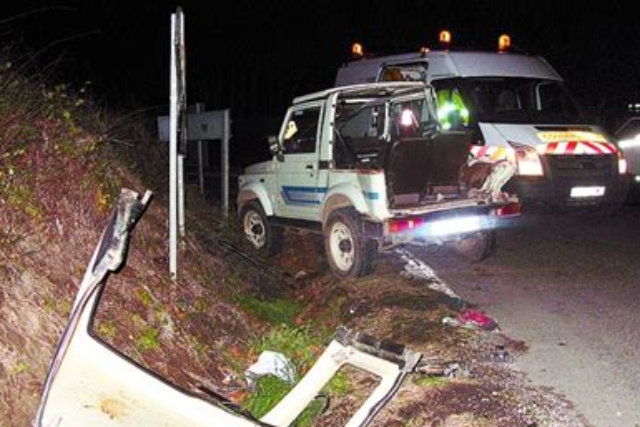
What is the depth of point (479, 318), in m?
5.879
